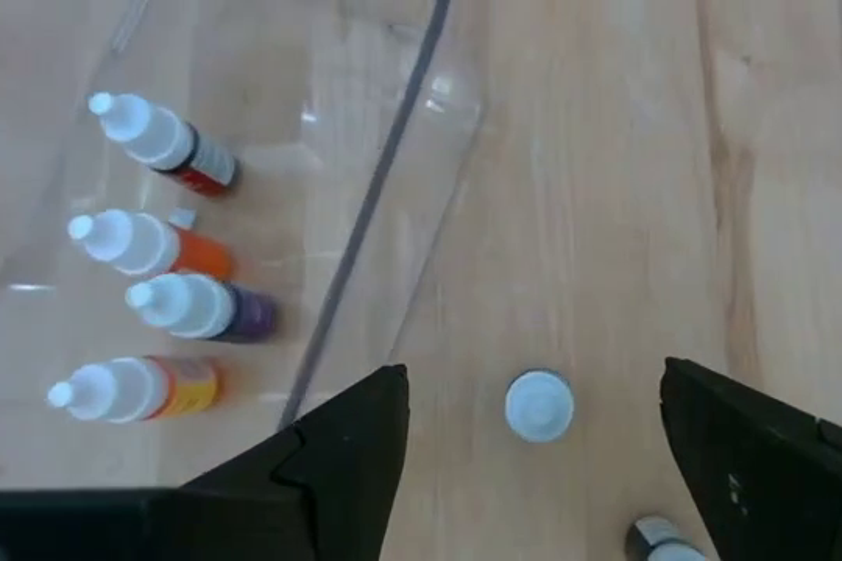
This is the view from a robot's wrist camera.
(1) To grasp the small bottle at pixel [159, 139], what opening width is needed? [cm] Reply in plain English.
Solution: The true width of the small bottle at pixel [159, 139] is 1.7 centimeters.
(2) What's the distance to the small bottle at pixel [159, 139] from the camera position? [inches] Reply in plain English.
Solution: From where the picture was taken, the small bottle at pixel [159, 139] is about 5.6 inches away.
